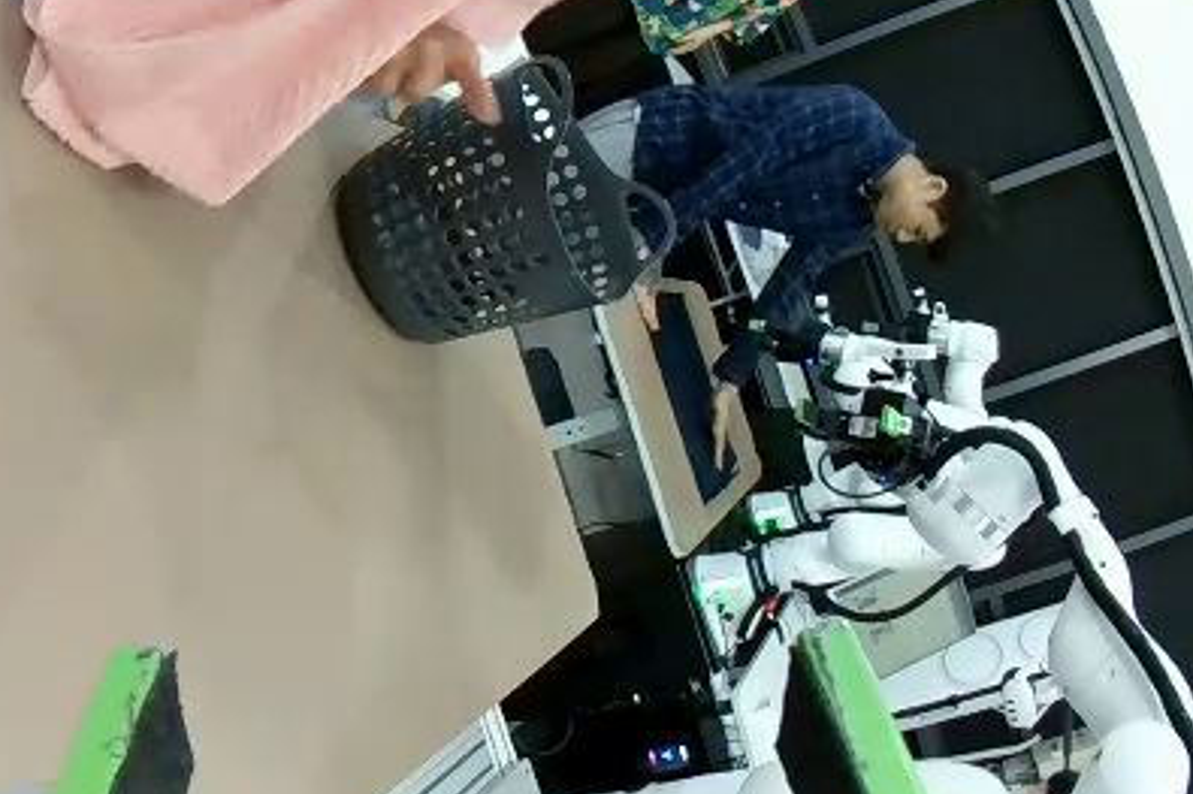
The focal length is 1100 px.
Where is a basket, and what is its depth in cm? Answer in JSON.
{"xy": [475, 224], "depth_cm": 91.3}
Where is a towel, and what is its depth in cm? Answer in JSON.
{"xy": [200, 28], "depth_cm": 66.0}
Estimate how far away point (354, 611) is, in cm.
80.0
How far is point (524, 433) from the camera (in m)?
1.222
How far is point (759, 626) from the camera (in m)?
2.388
